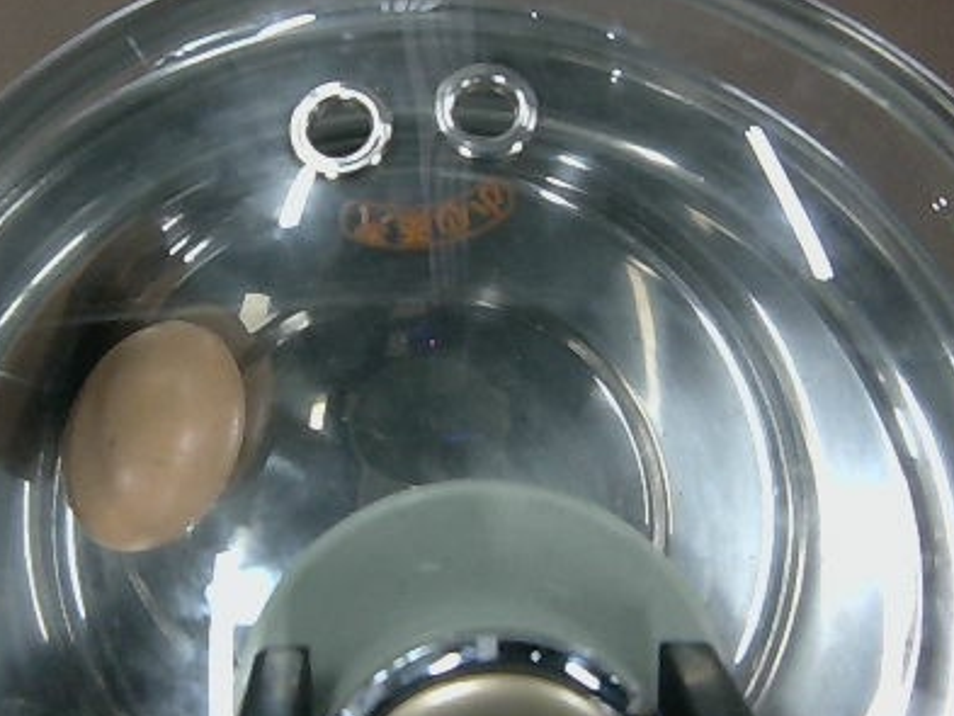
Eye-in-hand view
Sweeping your gaze from the left side of the picture, which of the tan egg near x=154, y=435 or the lid would you notice earlier?
A) the lid
B) the tan egg
B
If the tan egg near x=154, y=435 were stacked directly on top of the lid, which way would the tan egg near x=154, y=435 have to shift sideways in the image: right or left?
A) left
B) right
B
Rotating the picture 90 degrees counterclockwise, which would sit farther left, the lid or the tan egg near x=154, y=435?
A) the tan egg
B) the lid
B
